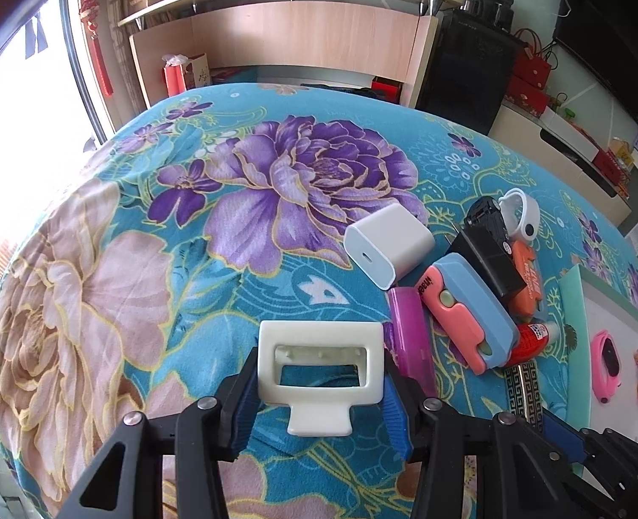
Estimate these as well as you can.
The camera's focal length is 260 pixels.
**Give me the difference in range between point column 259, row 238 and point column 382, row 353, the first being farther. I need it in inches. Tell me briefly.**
About 2.8 in further away.

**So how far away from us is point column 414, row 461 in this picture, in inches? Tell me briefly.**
Approximately 2.3 in.

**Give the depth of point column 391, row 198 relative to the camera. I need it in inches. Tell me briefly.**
8.0 in from the camera.

